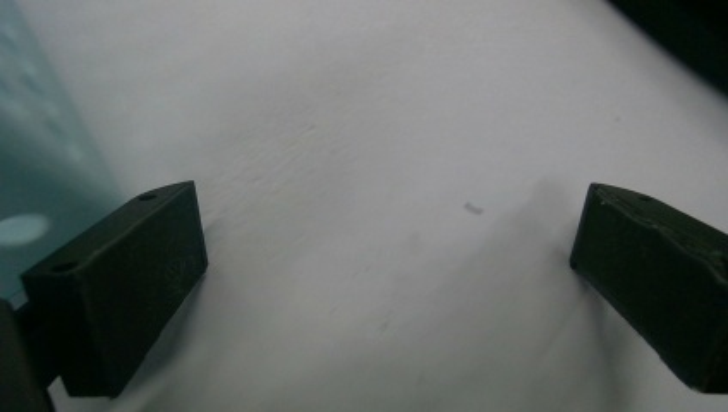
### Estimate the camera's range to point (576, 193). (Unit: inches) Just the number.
4.0

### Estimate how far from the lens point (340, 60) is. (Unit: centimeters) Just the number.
11.9

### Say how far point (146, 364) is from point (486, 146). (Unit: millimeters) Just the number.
103

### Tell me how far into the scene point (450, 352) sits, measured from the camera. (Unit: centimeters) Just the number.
8.6

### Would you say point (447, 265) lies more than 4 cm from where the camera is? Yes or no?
Yes.

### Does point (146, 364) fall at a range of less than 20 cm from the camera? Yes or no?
Yes.

